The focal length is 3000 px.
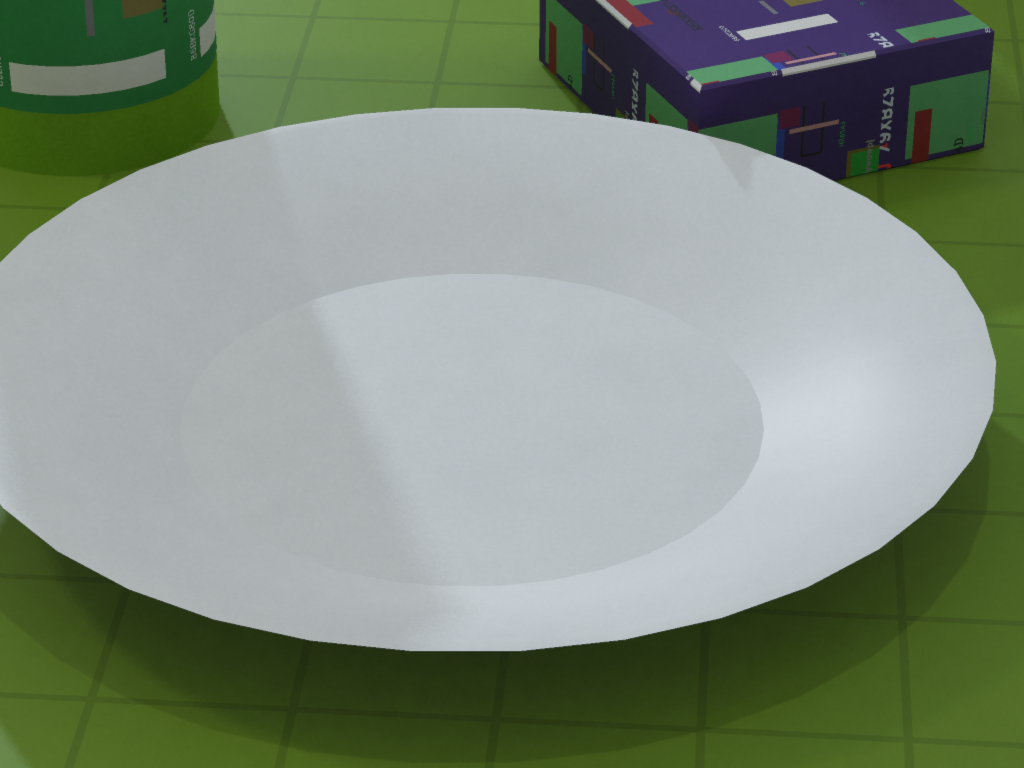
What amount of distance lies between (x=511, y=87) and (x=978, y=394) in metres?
0.19

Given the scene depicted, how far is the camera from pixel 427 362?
0.58m

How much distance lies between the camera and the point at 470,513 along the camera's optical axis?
532 mm

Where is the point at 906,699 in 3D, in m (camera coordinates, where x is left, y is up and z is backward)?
(-0.065, -0.052, -0.493)

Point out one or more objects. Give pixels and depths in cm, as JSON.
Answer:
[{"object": "plate", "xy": [480, 379], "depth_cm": 57.1}]

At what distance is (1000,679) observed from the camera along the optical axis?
1.633 feet

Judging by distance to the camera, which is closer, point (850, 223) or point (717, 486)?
point (717, 486)

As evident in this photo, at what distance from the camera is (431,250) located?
609mm

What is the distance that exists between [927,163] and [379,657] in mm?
211

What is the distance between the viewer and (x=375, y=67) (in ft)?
2.28

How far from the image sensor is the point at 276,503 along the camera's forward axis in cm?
53.5

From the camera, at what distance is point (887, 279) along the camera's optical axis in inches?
22.70

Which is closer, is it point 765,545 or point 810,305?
point 765,545

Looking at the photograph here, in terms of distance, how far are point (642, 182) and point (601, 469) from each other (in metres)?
0.09

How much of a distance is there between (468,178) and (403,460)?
92 millimetres

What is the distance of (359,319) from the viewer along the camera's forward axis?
1.936ft

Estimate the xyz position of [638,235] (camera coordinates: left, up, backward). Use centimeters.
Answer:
(-2.6, 3.0, -60.7)
